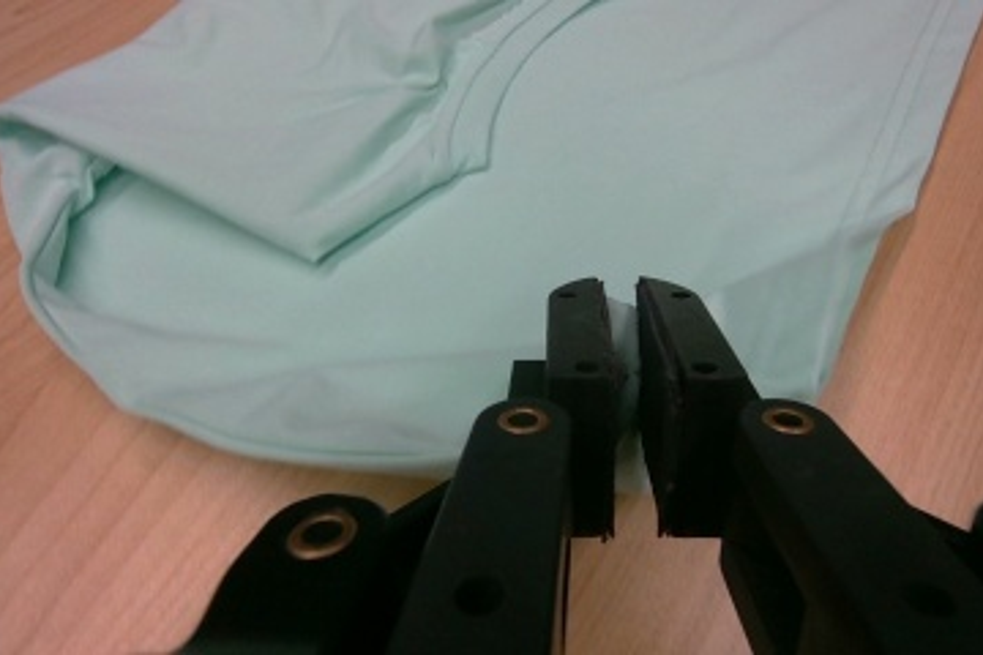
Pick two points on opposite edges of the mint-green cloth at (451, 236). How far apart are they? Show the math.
True span ≈ 26.4 cm
Opposite edges: (15, 236), (877, 236)
Span in the image = 877 - 15 = 862 px
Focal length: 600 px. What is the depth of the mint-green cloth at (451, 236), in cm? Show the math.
Depth = focal length × true span / span in the image = 600 × 26.4 / 862 = 18.4 cm
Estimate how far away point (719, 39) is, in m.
0.229
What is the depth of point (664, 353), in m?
0.088
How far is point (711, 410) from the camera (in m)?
0.080
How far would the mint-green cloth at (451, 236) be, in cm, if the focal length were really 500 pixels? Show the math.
Depth = focal length × true span / span in the image = 500 × 26.4 / 862 = 15.3 cm
